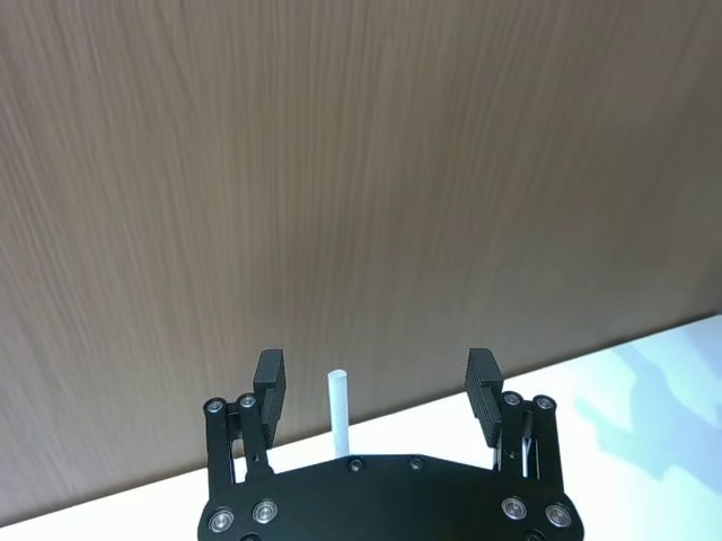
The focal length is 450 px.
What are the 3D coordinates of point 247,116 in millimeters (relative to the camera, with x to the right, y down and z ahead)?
(-57, -79, 223)

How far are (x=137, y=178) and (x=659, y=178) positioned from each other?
0.417 meters

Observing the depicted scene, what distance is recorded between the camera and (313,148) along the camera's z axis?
0.812ft

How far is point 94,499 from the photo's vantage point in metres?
0.344

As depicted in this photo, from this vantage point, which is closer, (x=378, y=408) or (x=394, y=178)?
(x=394, y=178)

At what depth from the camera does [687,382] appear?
1.682 feet

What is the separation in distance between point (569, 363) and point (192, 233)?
45.2 centimetres

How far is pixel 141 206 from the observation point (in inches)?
8.99

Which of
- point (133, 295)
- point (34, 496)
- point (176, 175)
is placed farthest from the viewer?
point (34, 496)

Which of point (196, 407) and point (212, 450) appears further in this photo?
point (196, 407)

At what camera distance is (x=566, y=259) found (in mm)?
408

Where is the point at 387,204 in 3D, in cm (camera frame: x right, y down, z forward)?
(1.8, -4.5, 29.1)

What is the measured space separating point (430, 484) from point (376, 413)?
327mm

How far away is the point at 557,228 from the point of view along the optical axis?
377 millimetres

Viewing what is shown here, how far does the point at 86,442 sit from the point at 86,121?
0.747 ft

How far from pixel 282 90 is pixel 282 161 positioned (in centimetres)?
3.8

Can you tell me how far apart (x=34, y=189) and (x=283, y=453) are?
28.3cm

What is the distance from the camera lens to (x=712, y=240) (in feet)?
1.637

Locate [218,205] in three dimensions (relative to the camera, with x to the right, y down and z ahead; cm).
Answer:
(-7.8, -3.7, 24.5)

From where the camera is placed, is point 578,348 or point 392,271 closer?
point 392,271

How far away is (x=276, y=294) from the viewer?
0.977 feet

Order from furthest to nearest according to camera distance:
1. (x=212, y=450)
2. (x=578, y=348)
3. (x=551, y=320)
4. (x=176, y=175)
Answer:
1. (x=578, y=348)
2. (x=551, y=320)
3. (x=176, y=175)
4. (x=212, y=450)

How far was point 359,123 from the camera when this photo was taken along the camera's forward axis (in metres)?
0.250
